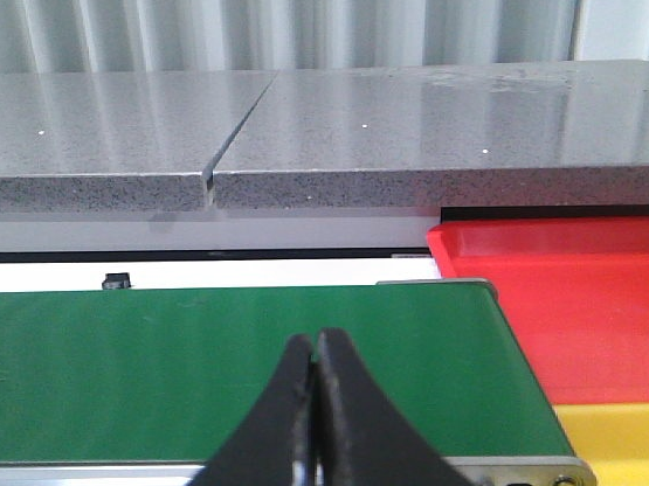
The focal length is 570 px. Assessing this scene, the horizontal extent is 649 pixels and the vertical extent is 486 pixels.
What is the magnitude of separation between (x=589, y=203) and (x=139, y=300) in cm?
38.4

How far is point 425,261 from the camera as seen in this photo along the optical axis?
1.795 ft

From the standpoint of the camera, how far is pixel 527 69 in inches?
36.95

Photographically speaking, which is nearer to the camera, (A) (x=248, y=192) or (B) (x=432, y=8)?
(A) (x=248, y=192)

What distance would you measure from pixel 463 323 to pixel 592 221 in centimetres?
25.5

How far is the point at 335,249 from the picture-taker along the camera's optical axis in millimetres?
564

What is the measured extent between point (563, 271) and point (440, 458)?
1.579 feet

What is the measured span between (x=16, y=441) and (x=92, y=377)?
46 mm

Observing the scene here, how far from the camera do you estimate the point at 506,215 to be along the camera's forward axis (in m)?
0.53

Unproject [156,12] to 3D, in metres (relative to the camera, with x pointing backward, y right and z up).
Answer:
(-0.964, -0.287, 0.393)

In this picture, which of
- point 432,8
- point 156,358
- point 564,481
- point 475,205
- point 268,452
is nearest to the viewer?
point 268,452

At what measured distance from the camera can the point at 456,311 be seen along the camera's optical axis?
0.34 meters

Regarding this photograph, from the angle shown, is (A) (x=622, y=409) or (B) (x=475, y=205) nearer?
(A) (x=622, y=409)

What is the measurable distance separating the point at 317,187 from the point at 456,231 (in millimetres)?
136

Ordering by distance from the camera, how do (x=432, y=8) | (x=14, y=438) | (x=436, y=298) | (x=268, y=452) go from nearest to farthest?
(x=268, y=452) → (x=14, y=438) → (x=436, y=298) → (x=432, y=8)

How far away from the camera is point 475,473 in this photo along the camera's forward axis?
0.799ft

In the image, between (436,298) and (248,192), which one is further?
(248,192)

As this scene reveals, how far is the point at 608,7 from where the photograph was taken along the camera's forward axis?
93.1 cm

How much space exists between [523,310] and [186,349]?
0.894 feet

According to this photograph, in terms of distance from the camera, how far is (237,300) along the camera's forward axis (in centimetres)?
36.1

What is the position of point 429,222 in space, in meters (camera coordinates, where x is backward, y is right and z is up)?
(-0.540, 0.099, 0.019)

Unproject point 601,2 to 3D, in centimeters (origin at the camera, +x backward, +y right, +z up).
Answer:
(-92.8, 44.9, 39.0)

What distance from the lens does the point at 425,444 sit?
7.6cm
